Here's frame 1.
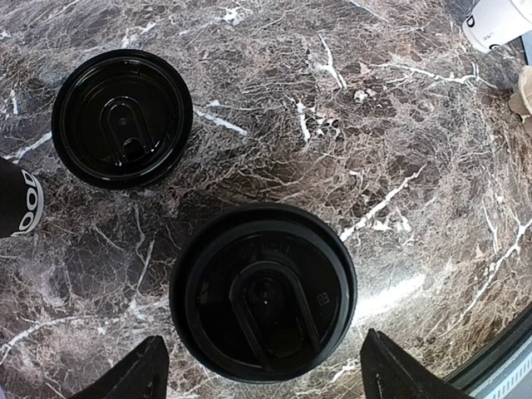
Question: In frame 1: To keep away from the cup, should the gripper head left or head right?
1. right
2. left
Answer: 1.

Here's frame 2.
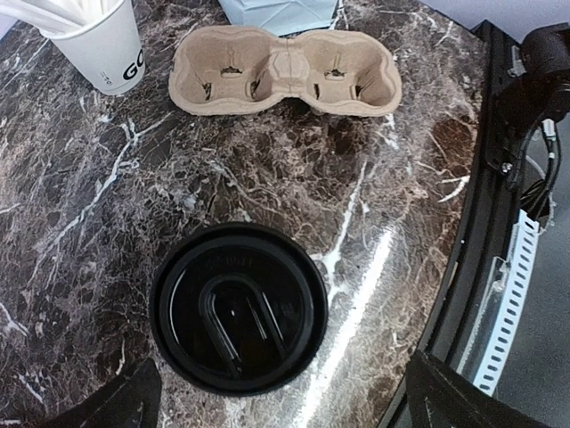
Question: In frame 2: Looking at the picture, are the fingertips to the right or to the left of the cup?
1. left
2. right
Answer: 2.

